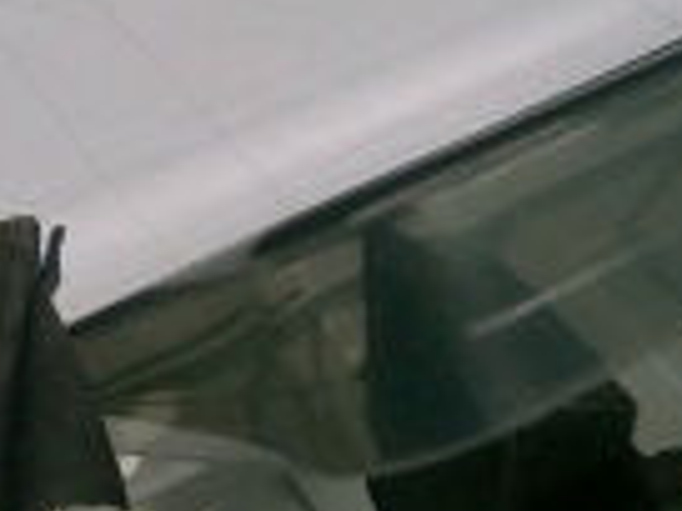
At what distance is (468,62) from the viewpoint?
0.938 feet

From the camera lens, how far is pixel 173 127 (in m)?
0.26

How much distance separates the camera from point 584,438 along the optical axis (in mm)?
83

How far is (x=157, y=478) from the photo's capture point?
205 mm

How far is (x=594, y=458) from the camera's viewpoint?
0.273 ft

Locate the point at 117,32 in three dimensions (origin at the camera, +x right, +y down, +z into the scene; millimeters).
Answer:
(-57, -57, 274)

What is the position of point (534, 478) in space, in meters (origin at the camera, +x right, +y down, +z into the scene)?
(0.013, 0.016, 0.083)

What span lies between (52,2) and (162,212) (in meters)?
0.07

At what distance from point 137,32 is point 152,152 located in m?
0.04

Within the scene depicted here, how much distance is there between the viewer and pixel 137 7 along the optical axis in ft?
0.92

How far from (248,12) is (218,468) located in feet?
0.42

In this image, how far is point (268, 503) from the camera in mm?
207

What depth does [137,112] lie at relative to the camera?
0.26 m

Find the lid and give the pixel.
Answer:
[634,263]
